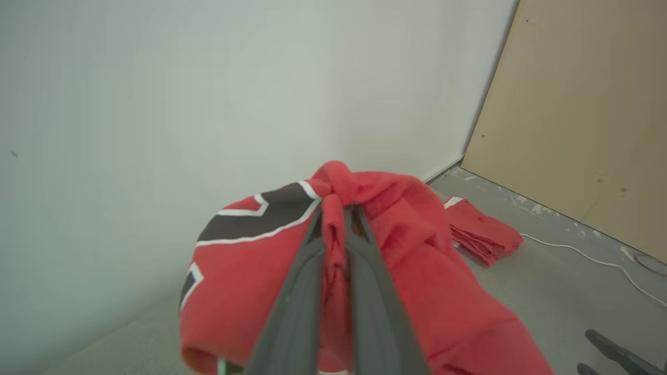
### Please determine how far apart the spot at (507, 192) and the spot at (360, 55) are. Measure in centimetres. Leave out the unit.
102.6

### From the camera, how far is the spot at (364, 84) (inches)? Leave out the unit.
25.9

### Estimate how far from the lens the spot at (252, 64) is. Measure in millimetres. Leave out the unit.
451

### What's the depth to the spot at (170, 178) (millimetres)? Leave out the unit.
438

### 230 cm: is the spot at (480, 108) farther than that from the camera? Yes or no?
No.

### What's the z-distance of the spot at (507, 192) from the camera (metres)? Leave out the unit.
1.198

